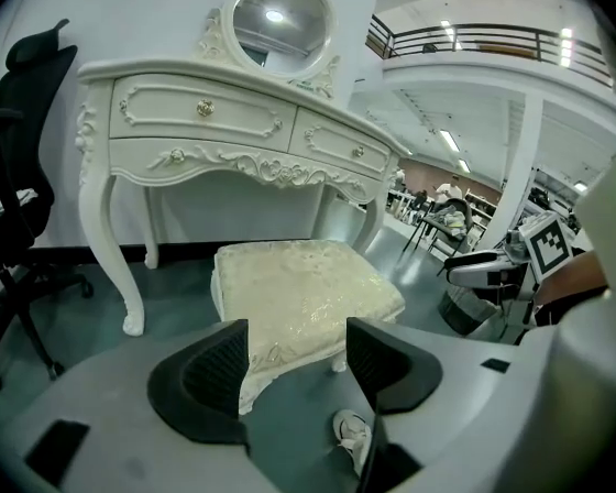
1. Work out how far the stool near 300,298 is from the camera's viewpoint. Report lengths in inches.
Close to 9.6 inches.
2. Give me the range from the camera to the spot at 353,228. Report lengths in inches.
Depth: 82.1 inches.
3. Which is nearer to us in this shot, the spot at 179,178 or the spot at 417,120?
The spot at 179,178 is nearer.
4. Find the depth of the spot at 276,207. Report lengths in inches.
The camera is 35.6 inches from the spot at 276,207.
5. What's the distance to the spot at 259,165 from the camera position? Report lengths in inches.
Around 13.8 inches.
6. Compare the depth of the spot at 233,167 and the spot at 224,296. Which is farther?
That's the spot at 233,167.
